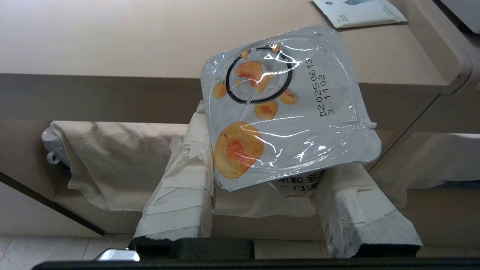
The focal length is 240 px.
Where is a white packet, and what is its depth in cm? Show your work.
Pixel: (350, 13)
Edges: (324, 14), (401, 14)
Size in the image = 401 − 324 = 77 px
Physical size ≈ 11.9 cm
Depth = focal length × physical size ÷ size in the image = 240 × 11.9 ÷ 77 = 37.1 cm
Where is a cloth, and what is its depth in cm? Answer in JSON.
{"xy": [117, 151], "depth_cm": 65.7}
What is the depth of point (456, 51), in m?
0.29
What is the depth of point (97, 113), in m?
0.36
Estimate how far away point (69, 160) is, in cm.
65.8
